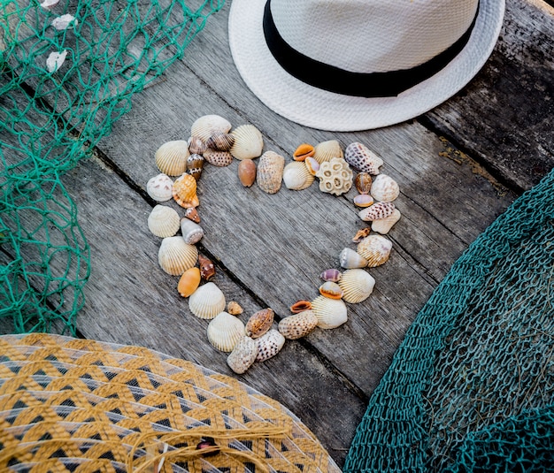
Operator: distance camera the heart shape made of shells
Use cm. Reply in plain English.
Robot: The heart shape made of shells has a depth from the camera of 73.6 centimeters.
Operator: What's the distance to the white scallop shell at (x=176, y=255) from the camera position? Use cm. Reply in plain English.
Robot: The scene depth at the white scallop shell at (x=176, y=255) is 70.9 centimeters.
Operator: For this image, determine the depth of the seashell at (x=270, y=171). Use cm. Reply in plain English.
Robot: The camera's distance to the seashell at (x=270, y=171) comes out to 73.6 centimeters.
Operator: What distance is the surface at (x=153, y=368) from the camera at? Use cm. Reply in plain English.
Robot: The camera is separated from the surface at (x=153, y=368) by 64.4 centimeters.
Operator: What's the spatial distance between the white scallop shell at (x=176, y=255) and the seashell at (x=270, y=171)? Use cm. Reply in plain English.
Robot: From the white scallop shell at (x=176, y=255) to the seashell at (x=270, y=171) it is 12.8 centimeters.
